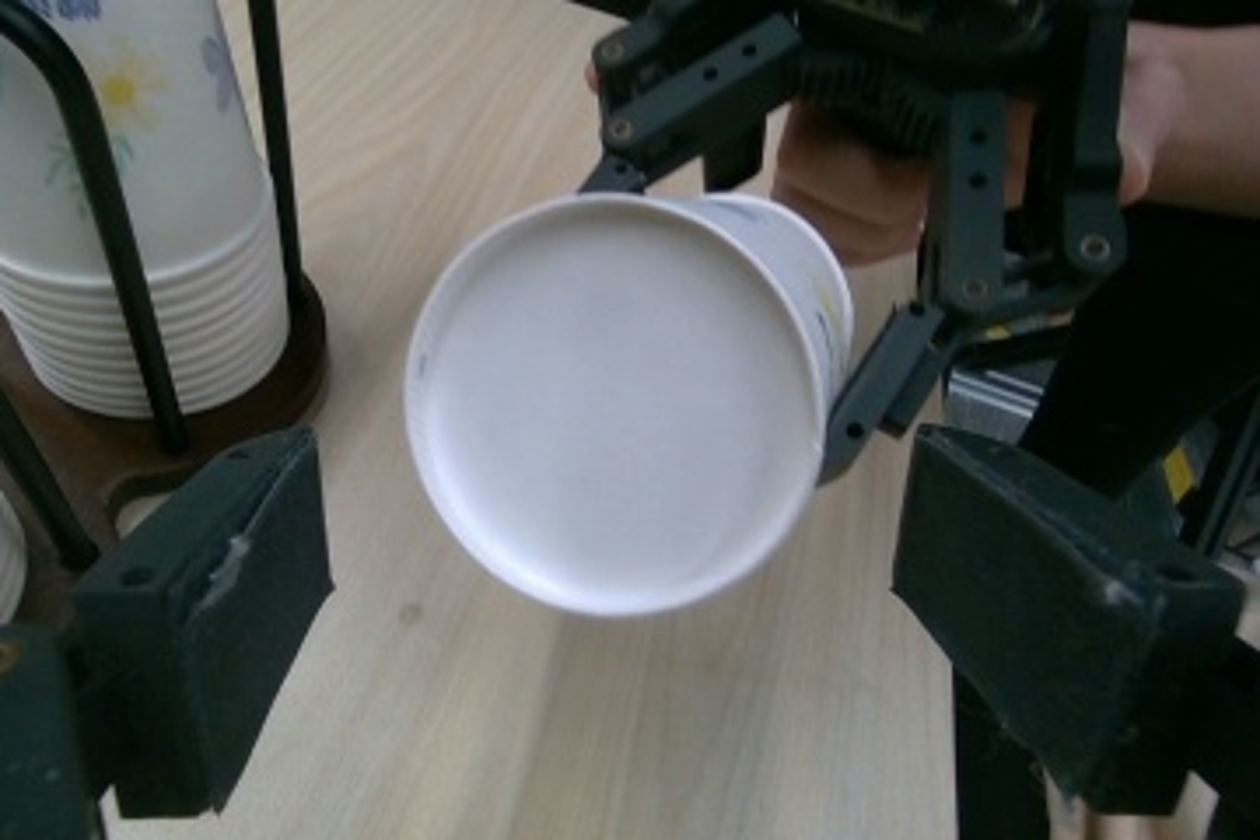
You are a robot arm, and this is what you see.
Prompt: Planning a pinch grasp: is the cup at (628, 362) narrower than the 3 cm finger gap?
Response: no

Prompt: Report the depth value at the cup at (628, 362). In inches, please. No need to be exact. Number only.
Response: 4

